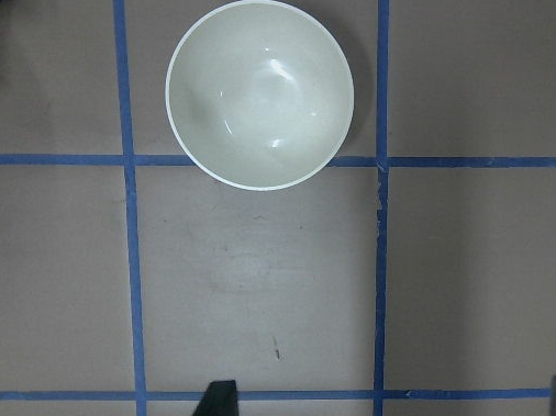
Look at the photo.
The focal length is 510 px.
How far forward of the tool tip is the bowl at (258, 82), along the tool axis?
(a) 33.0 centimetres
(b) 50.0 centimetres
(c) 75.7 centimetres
a
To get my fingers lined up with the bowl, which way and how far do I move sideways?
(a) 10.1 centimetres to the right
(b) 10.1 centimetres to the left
b
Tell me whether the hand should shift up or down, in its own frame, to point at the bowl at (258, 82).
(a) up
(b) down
a
